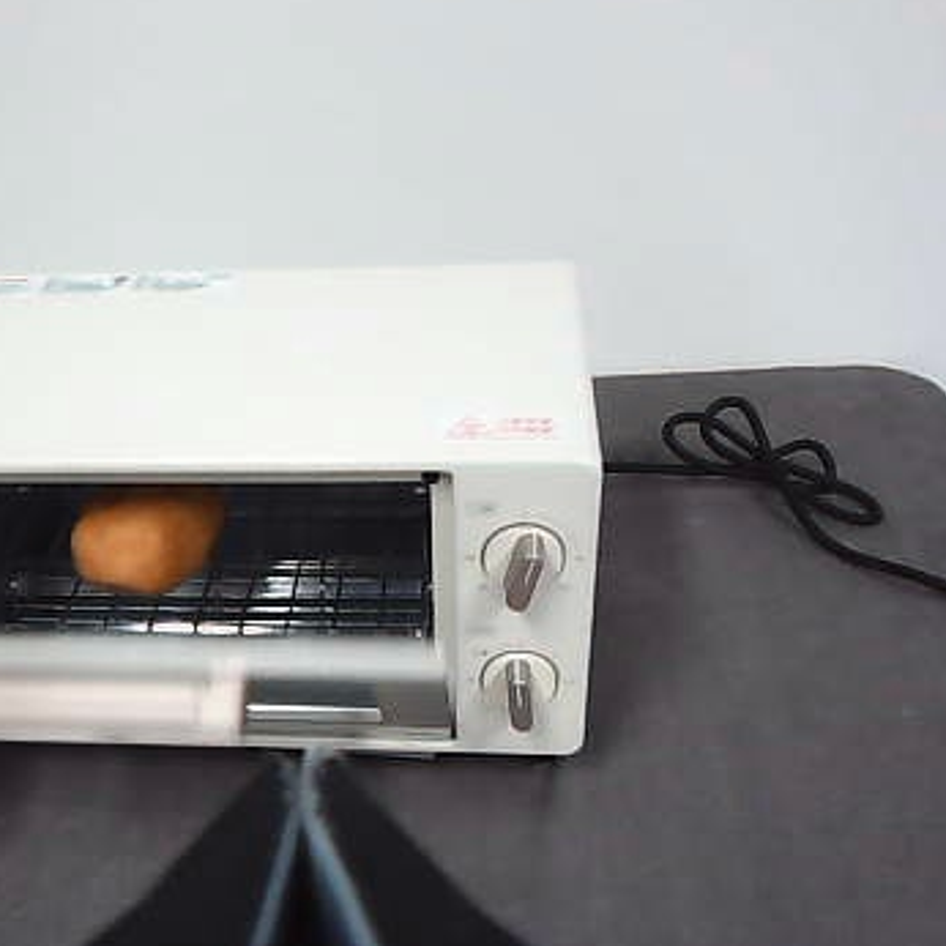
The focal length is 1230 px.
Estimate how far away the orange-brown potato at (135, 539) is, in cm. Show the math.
Physical size: about 7.1 cm
Opposite edges: (72, 539), (214, 539)
Size in the image = 214 - 72 = 142 px
Depth = focal length * physical size / size in the image = 1230 * 7.1 / 142 = 61.5 cm
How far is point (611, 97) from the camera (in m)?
0.869
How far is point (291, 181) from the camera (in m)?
0.914
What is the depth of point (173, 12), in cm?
84.9
